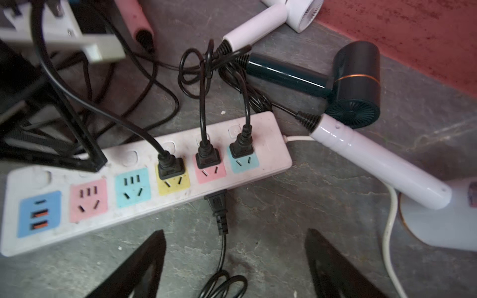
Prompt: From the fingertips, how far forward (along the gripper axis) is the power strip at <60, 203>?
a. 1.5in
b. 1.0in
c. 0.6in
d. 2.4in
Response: d

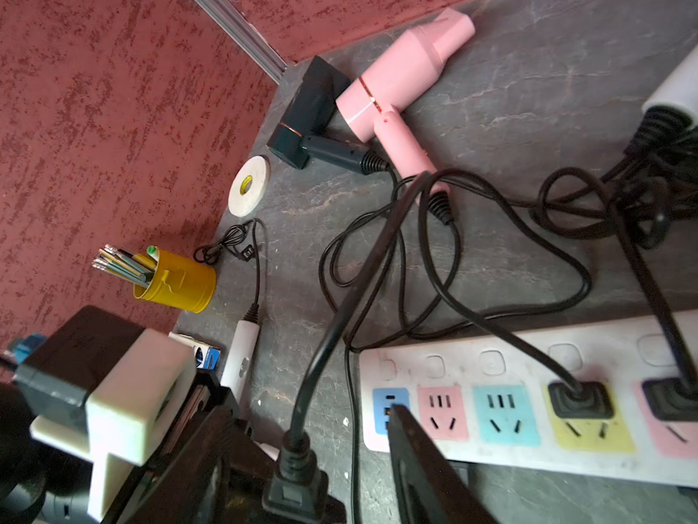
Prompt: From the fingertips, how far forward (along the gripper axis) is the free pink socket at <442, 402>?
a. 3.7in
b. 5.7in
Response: a

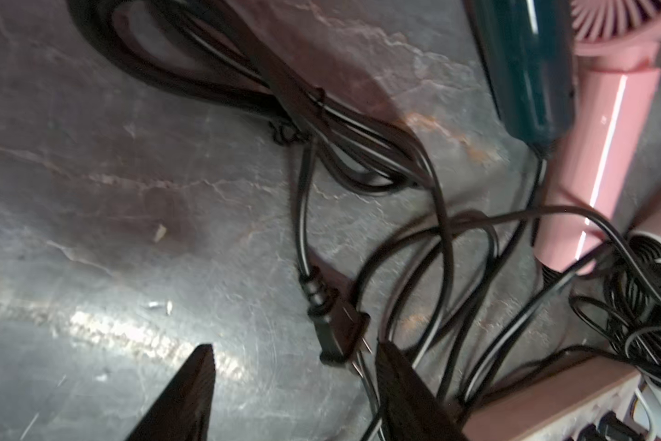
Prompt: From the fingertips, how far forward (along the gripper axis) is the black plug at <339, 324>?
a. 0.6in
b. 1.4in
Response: b

